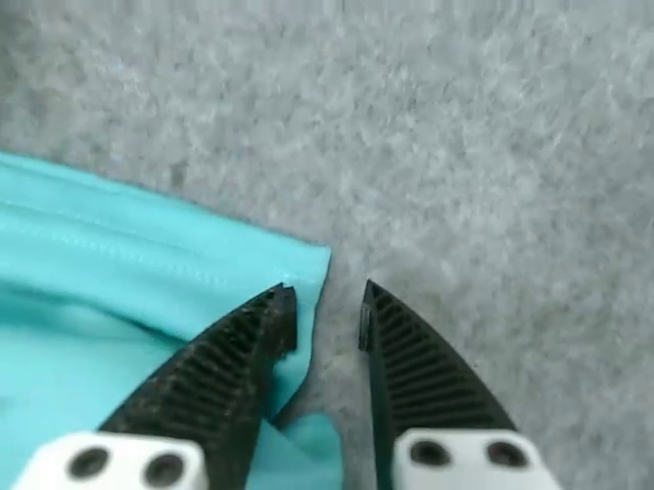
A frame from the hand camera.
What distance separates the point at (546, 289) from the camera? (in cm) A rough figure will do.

approximately 14 cm

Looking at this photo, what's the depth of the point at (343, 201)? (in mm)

approximately 131 mm

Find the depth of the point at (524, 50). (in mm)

approximately 128 mm

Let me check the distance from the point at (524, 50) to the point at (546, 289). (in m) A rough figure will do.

approximately 0.07 m

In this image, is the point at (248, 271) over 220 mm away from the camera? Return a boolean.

false

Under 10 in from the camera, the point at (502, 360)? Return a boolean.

true

